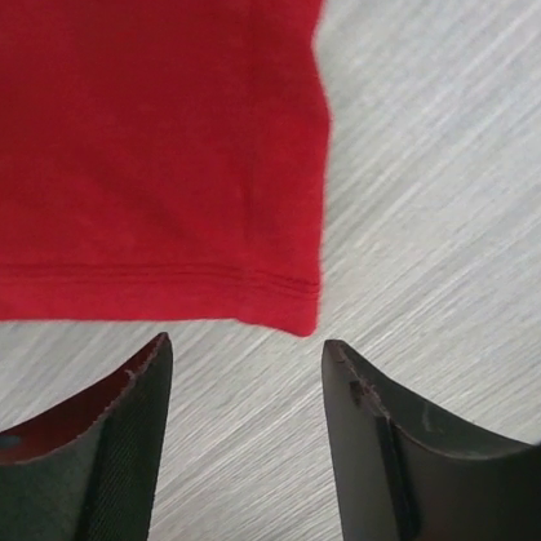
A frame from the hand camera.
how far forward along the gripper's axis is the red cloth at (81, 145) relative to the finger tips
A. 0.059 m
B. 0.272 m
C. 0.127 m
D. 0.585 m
A
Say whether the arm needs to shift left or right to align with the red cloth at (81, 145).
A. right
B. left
B
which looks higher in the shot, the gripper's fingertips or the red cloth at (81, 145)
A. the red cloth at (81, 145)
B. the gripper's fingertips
A
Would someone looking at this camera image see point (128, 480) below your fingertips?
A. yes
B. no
A
